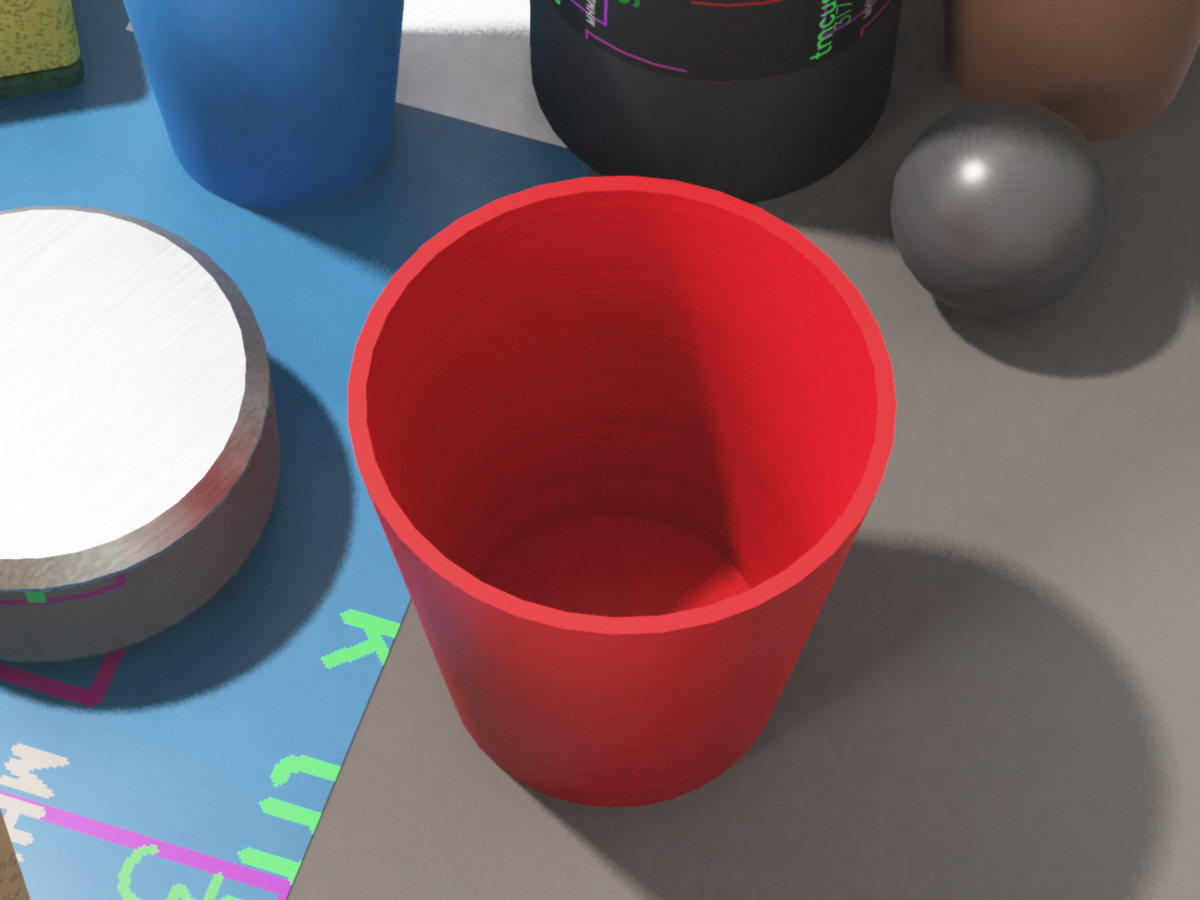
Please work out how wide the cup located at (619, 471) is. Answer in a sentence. I'd say 8.7 centimetres.
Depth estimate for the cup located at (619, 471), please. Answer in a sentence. I'd say 60.1 centimetres.
